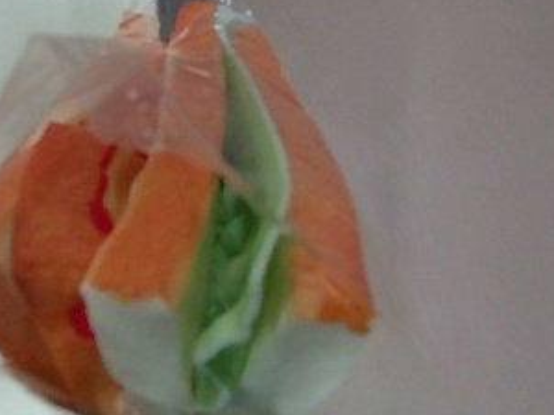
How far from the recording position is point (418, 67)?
29.8 cm

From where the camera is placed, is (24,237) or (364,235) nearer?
(24,237)

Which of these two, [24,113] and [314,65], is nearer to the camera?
[24,113]

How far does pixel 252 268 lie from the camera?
0.10 meters

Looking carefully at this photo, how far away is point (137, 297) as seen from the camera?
0.09m

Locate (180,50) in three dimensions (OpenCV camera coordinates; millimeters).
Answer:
(-16, -26, 114)

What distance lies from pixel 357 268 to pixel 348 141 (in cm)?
20.3

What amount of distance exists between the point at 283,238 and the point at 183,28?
4.6 centimetres

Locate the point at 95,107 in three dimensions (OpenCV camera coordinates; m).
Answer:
(-0.027, -0.015, 0.105)

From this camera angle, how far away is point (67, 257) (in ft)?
0.30

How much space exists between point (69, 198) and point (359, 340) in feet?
0.14

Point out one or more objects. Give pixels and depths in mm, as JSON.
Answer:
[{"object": "sandwich", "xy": [165, 246], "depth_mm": 89}]

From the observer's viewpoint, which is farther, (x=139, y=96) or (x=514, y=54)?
(x=514, y=54)

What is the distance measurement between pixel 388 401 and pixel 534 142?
0.12 metres

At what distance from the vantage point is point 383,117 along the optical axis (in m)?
0.30

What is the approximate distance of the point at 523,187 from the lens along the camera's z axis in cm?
30.6

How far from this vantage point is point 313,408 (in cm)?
10.7

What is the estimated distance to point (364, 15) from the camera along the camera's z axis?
29.4 centimetres
